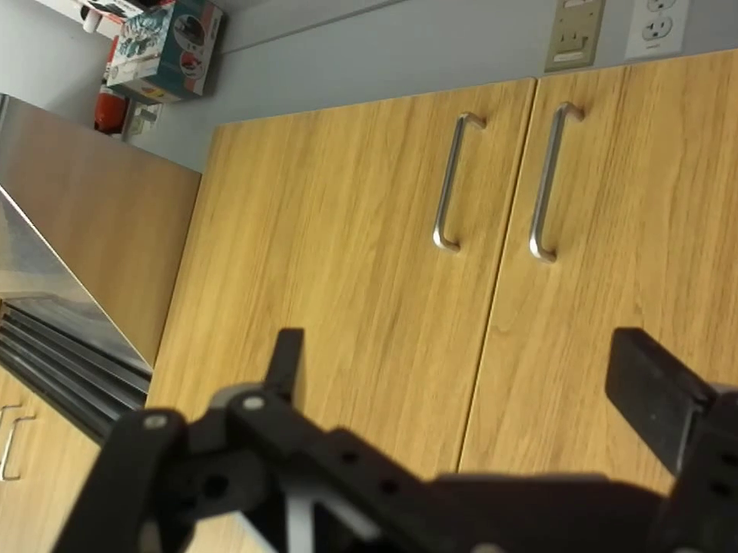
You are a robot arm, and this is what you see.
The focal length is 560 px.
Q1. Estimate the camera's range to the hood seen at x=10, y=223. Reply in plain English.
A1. The z-distance from the camera to the hood seen at x=10, y=223 is 652 mm.

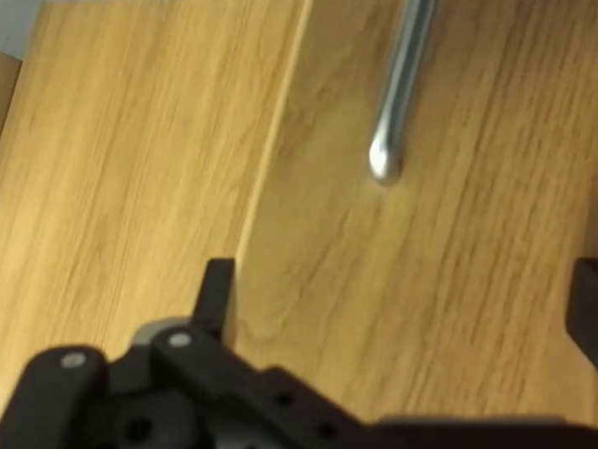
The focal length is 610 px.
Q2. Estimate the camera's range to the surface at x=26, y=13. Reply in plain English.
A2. The z-distance from the camera to the surface at x=26, y=13 is 1341 mm.

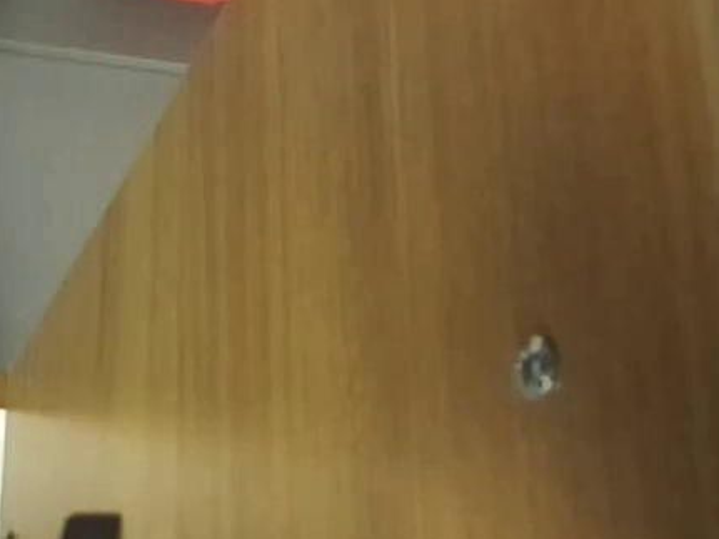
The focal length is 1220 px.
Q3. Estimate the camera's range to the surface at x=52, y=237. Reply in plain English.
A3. The z-distance from the camera to the surface at x=52, y=237 is 964 mm.

